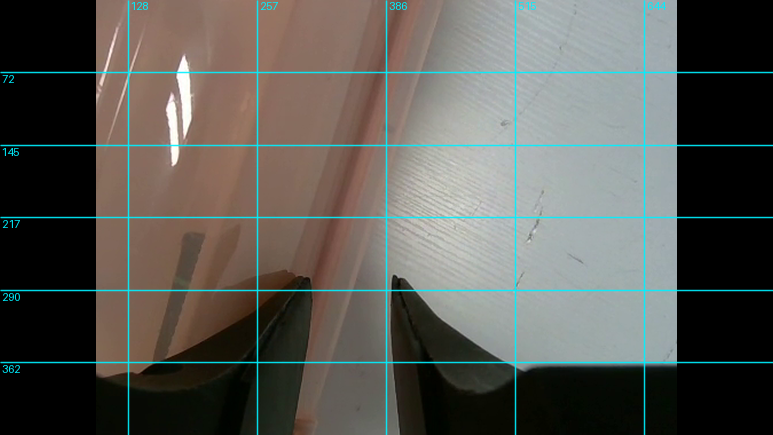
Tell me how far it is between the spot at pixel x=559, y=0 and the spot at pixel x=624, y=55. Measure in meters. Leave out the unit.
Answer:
0.054
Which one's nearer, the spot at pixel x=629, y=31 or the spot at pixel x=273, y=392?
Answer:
spot at pixel x=273, y=392
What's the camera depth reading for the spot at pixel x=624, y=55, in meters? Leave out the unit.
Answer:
0.292
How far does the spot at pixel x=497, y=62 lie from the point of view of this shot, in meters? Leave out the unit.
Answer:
0.294
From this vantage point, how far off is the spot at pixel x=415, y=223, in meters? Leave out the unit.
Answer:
0.288
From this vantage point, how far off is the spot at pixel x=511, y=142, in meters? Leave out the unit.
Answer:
0.290
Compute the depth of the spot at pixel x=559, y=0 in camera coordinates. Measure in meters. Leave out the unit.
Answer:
0.295
